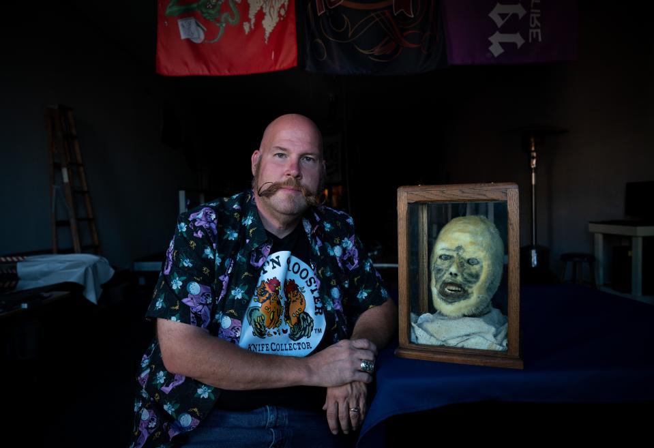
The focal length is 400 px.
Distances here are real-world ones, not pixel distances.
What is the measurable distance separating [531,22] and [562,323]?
83.9 inches

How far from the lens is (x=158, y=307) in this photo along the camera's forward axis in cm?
102

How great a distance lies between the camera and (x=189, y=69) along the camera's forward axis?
2.55 m

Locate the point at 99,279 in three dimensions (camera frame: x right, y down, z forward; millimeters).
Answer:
(-1915, 472, 3410)

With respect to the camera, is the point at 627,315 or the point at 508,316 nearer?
the point at 508,316

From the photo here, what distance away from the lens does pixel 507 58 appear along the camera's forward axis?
8.22 ft

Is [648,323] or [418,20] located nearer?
[648,323]

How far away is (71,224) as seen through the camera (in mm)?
3943

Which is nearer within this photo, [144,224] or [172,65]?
[172,65]

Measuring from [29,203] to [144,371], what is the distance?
3.36 metres

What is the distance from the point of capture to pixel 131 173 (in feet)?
17.9

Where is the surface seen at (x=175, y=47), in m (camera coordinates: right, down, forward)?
(-0.95, -1.10, 2.53)

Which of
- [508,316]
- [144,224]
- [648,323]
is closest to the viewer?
[508,316]

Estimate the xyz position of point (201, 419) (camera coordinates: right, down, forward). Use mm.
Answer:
(-331, 516, 1066)

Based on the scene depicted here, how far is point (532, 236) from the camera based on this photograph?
4.59 metres

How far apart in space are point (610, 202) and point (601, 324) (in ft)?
12.0

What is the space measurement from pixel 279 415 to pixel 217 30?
230 centimetres

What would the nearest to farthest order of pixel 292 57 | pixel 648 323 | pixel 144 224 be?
1. pixel 648 323
2. pixel 292 57
3. pixel 144 224

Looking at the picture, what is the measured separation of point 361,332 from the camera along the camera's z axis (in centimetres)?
115

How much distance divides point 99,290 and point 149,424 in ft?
8.88

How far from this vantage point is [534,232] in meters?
4.51

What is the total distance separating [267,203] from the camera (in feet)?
4.19

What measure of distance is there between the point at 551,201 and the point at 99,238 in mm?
5418
